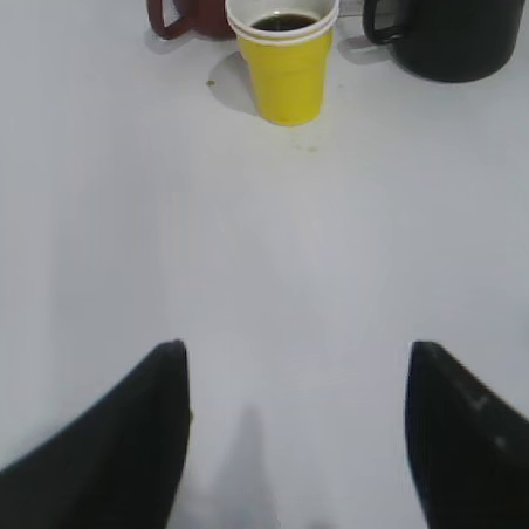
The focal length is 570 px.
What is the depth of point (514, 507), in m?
0.07
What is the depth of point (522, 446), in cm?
7.9
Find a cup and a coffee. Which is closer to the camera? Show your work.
Cup: pixel (286, 60), depth ≈ 35.3 cm
Coffee: pixel (280, 22), depth ≈ 39.2 cm
Depths: 35.3 < 39.2
Closer to the camera: cup
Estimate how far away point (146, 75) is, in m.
0.45
